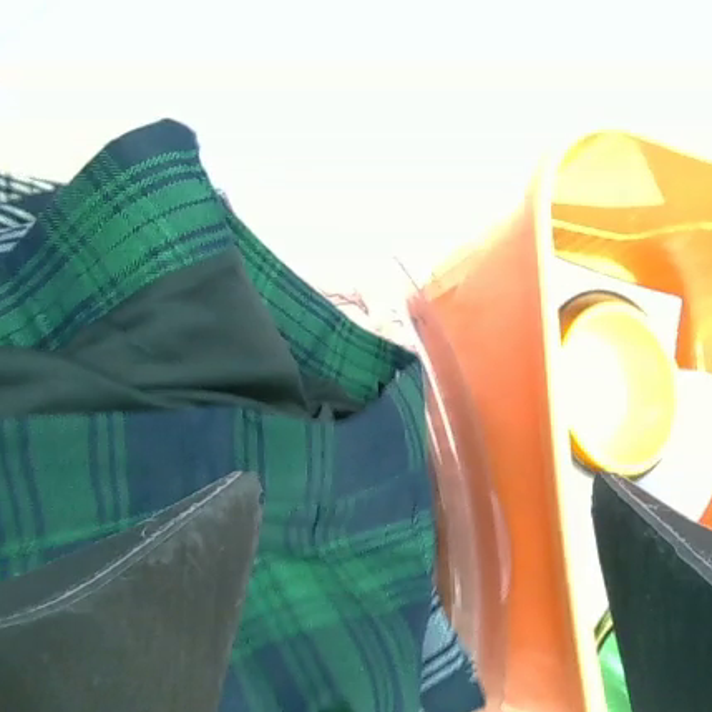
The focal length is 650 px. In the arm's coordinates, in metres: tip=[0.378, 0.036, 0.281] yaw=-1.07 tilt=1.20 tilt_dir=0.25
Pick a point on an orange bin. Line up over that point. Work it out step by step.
Orange bin: at (638, 211)
Where the gripper would land: (273, 519)
Error right in the image ~ 0.271 m
Error up in the image ~ 0.238 m
Image right, in the arm's axes = (cos(yaw), sin(yaw)) = (cos(-1.07), sin(-1.07)) = (0.480, -0.877)
Image up, in the arm's axes = (-sin(yaw), cos(yaw)) = (0.877, 0.480)
Move = error right * image right + error up * image up = 0.271 * (0.480, -0.877) + 0.238 * (0.877, 0.480) = (0.339, -0.123) m
New position = tip + move = (0.378, 0.036) + (0.339, -0.123) = (0.717, -0.087) m
Length of the move = sqrt(0.339**2 + (-0.123)**2) = 0.361 m
Lined up to begin with (within 0.02 m)? 0.361 >= 0.02, so no
